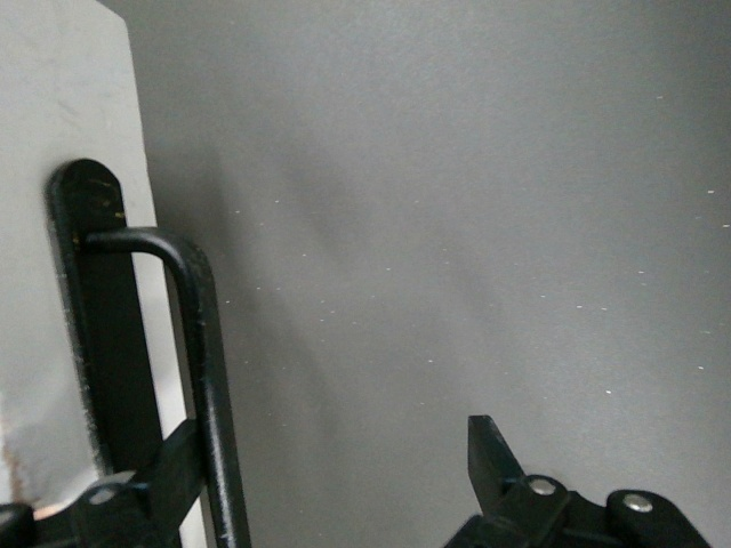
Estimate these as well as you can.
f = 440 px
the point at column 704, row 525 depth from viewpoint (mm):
300
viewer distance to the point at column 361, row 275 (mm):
286
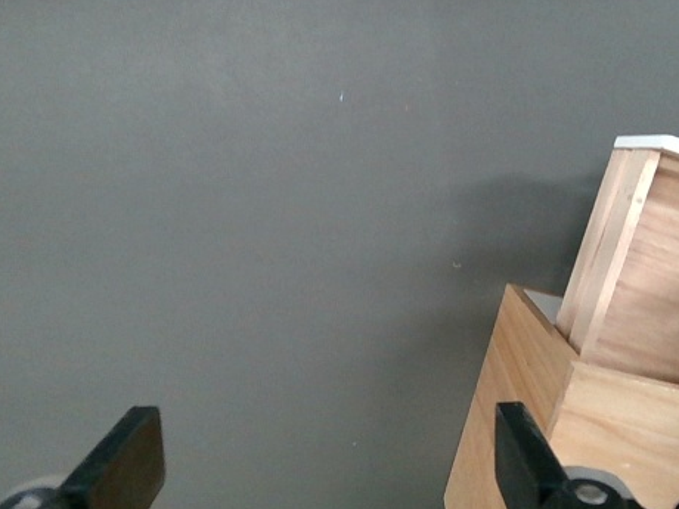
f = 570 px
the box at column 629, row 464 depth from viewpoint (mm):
392
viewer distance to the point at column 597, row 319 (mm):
408
